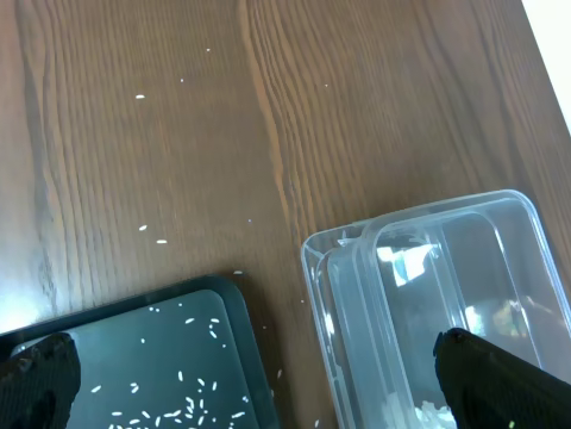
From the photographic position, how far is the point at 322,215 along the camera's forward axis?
35.0 cm

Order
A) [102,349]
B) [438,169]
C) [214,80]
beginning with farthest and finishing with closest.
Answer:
[438,169] → [214,80] → [102,349]

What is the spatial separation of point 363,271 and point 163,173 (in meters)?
0.18

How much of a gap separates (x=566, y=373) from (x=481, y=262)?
102 millimetres

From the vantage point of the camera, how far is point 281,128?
0.35 meters

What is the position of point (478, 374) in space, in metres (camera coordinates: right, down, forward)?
(0.040, 0.034, 0.084)

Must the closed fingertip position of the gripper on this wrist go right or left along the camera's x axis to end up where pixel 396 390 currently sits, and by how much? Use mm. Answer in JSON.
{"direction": "right", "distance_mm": 77}

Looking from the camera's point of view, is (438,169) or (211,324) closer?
(211,324)

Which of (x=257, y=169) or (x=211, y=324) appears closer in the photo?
(x=211, y=324)

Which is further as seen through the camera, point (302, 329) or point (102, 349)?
point (302, 329)

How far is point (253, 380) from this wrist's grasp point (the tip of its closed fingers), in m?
0.23

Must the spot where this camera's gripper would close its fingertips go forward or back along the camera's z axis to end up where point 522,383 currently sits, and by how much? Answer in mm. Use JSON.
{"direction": "back", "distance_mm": 23}

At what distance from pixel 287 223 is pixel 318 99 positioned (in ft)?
0.41

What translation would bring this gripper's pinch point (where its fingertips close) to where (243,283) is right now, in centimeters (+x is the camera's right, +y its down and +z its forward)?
(-2.7, 2.2, 22.2)

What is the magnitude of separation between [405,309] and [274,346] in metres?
0.12

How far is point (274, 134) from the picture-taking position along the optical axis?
352mm

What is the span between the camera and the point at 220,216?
0.32 metres

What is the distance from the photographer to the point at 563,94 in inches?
18.09

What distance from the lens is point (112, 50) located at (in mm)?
324

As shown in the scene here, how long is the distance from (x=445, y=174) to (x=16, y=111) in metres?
0.39

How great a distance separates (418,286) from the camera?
358 millimetres

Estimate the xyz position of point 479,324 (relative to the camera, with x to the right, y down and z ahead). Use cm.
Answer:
(17.9, 10.2, 37.1)

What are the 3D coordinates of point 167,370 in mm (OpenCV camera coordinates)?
(-90, 118, 285)

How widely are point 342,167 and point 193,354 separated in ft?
0.68

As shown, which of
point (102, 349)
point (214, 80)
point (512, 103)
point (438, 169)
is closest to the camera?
point (102, 349)

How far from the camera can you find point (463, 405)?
0.09 meters

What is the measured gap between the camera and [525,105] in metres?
0.45
